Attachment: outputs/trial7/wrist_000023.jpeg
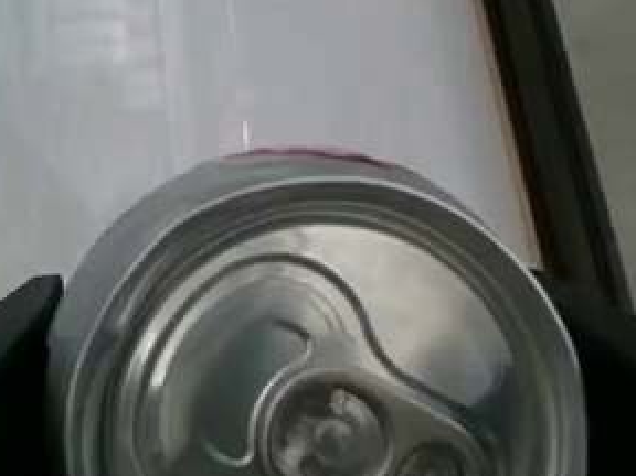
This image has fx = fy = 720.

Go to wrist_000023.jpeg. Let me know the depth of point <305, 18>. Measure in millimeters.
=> 297
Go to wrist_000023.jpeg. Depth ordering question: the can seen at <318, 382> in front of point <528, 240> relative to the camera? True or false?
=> true
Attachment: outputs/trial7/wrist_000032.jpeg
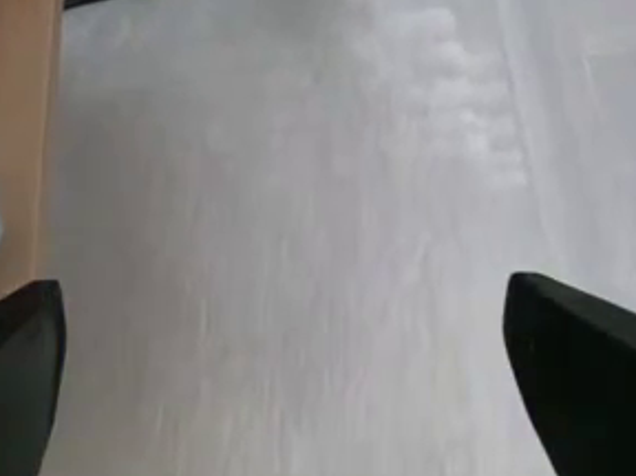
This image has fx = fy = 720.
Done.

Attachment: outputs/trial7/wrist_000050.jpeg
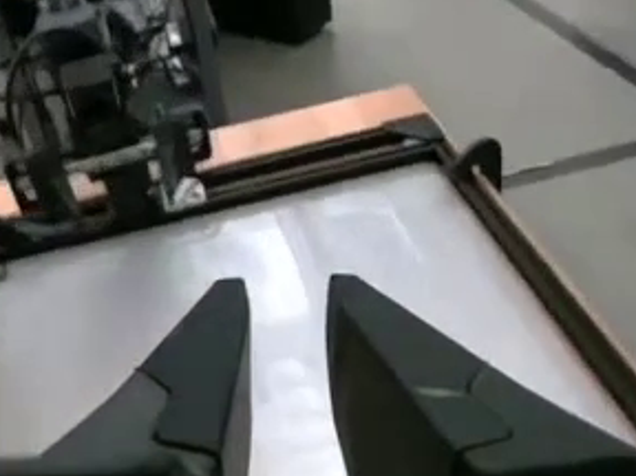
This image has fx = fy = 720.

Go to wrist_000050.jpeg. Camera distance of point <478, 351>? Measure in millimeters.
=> 657
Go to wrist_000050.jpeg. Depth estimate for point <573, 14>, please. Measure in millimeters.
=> 2899
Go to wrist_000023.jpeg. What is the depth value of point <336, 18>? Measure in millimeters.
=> 302
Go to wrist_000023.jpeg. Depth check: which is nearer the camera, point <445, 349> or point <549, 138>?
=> point <445, 349>
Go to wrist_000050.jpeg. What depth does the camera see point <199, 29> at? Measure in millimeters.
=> 2189
